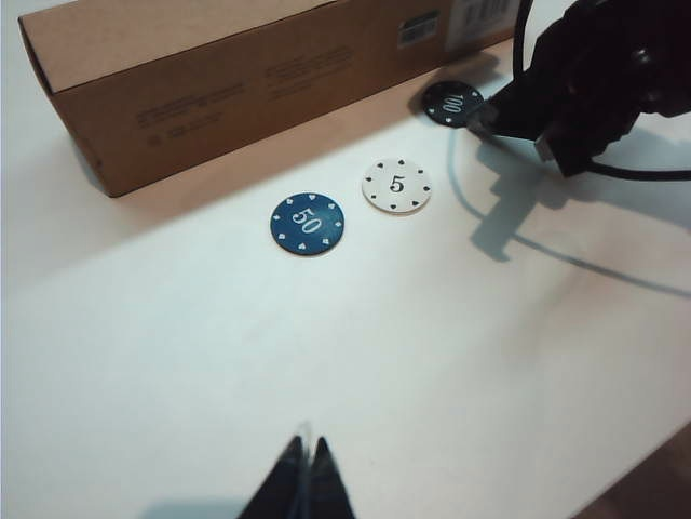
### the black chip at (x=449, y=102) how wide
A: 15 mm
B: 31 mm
B

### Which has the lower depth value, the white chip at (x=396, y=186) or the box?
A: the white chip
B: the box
B

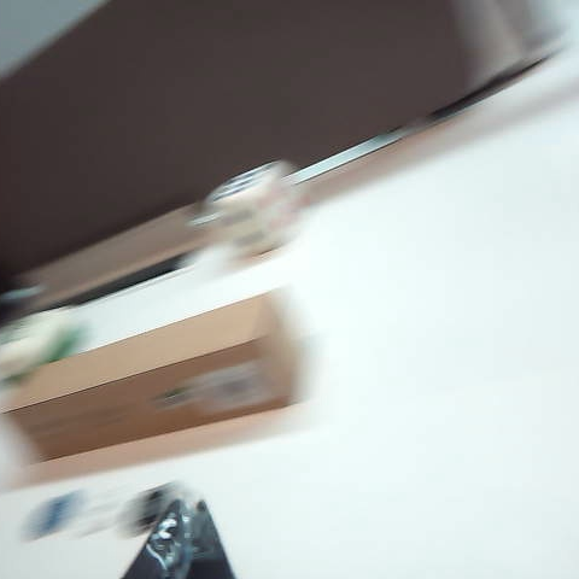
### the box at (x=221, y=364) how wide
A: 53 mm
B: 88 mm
B

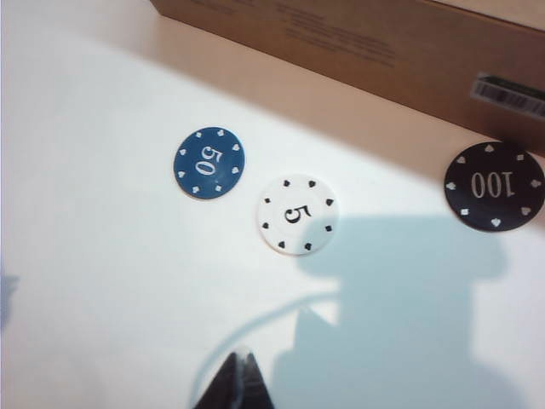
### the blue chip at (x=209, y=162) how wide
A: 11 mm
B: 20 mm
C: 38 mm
C

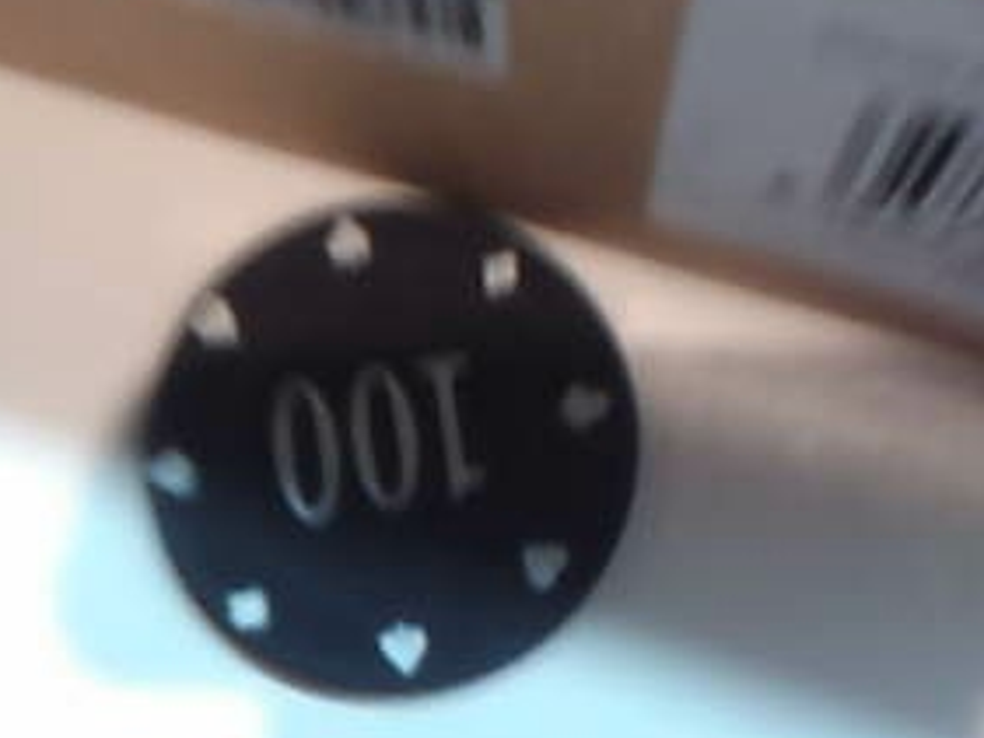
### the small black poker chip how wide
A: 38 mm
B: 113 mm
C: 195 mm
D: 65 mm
A

